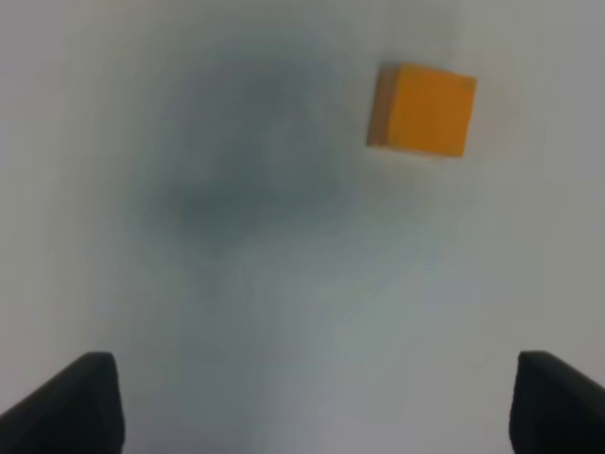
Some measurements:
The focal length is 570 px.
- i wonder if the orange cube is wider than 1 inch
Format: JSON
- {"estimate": true}
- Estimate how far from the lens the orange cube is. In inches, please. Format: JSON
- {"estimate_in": 11.4}
